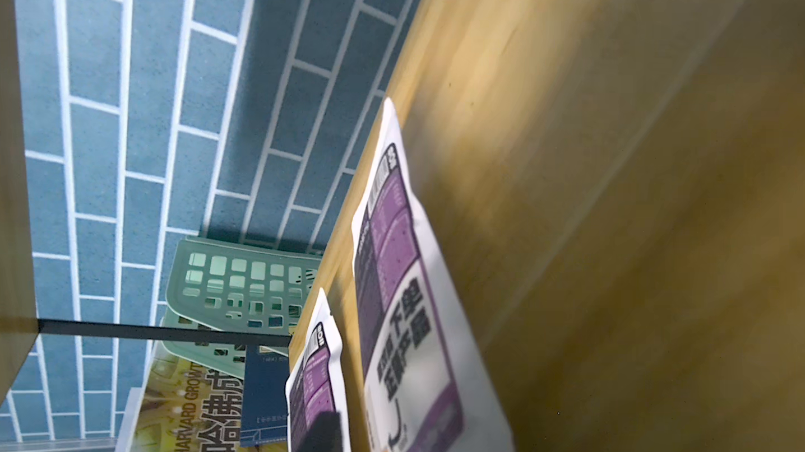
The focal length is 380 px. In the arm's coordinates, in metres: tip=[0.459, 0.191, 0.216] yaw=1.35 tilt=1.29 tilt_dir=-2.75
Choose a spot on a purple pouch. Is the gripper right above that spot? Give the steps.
Purple pouch: at (404, 344)
Where the gripper would land: (391, 422)
Error right in the image ≈ 0.006 m
Error up in the image ≈ 0.018 m
Image right, in the arm's axes = (cos(yaw), sin(yaw)) = (cos(1.35), sin(1.35)) = (0.219, 0.976)
Image up, in the arm's axes = (-sin(yaw), cos(yaw)) = (-0.976, 0.219)
Move = error right × image right + error up × image up = 0.006 × (0.219, 0.976) + 0.018 × (-0.976, 0.219) = (-0.016, 0.010) m
Goal = tip + move = (0.459, 0.191) + (-0.016, 0.010) = (0.443, 0.201) m
Distance to move = √((-0.016)² + 0.010²) = 0.019 m
Lined up (within 0.02 m)? 0.019 < 0.02, so yes
